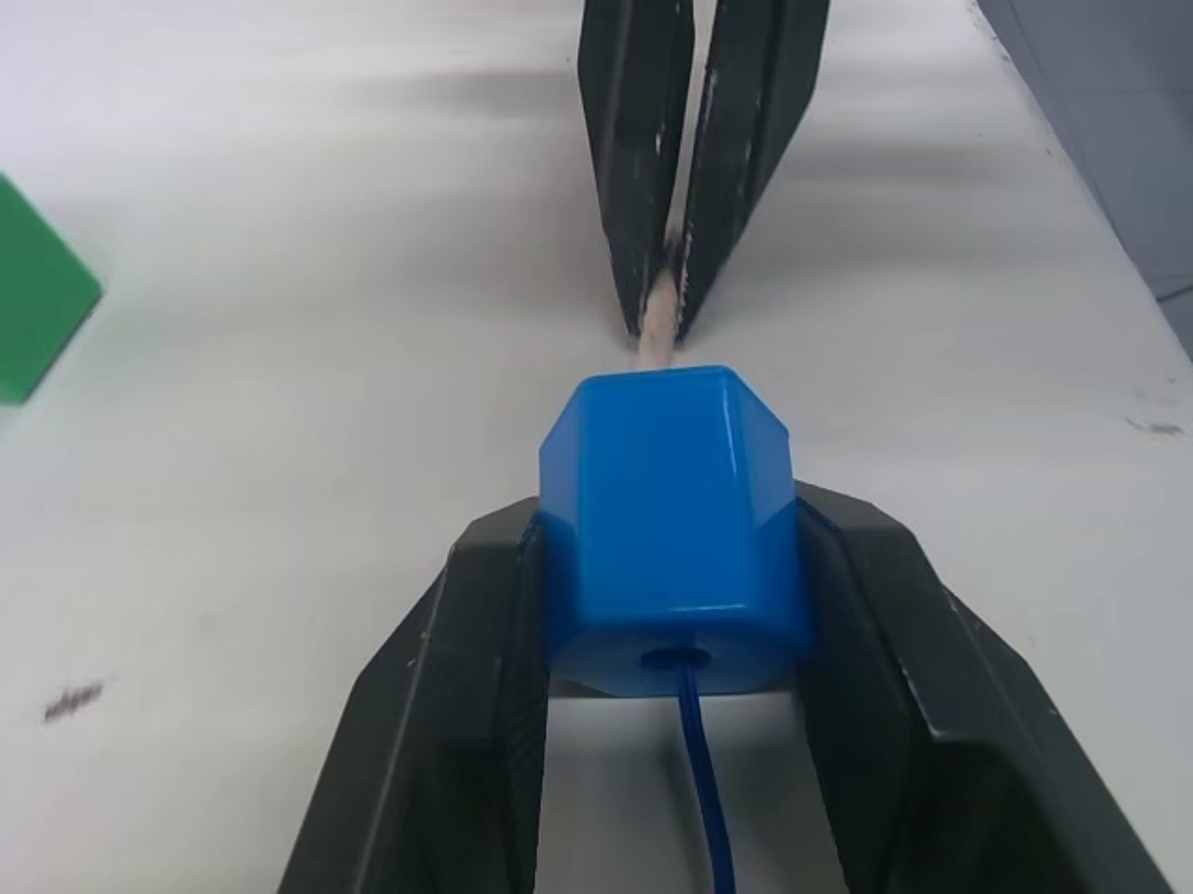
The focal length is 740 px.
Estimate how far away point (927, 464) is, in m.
0.111
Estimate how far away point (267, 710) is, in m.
0.097
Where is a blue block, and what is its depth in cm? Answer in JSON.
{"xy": [675, 531], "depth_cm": 7.6}
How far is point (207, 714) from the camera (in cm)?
9.7
